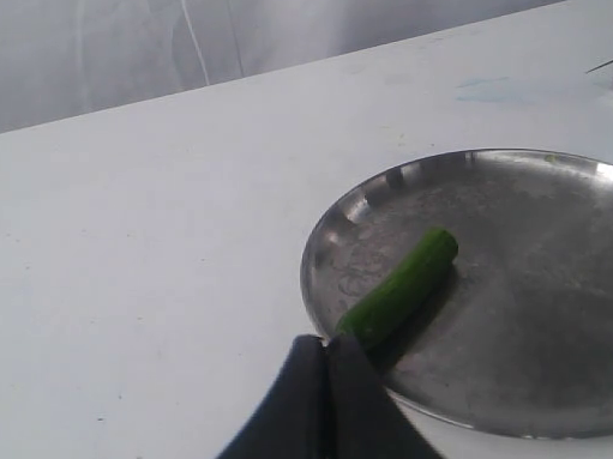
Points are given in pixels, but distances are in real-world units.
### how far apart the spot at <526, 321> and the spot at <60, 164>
464 millimetres

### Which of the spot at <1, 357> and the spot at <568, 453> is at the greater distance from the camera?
the spot at <1, 357>

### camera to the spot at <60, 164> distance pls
592 millimetres

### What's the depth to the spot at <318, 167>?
515 millimetres

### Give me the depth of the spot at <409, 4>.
790 millimetres

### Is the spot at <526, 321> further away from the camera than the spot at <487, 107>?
no

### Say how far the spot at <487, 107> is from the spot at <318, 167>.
184 millimetres

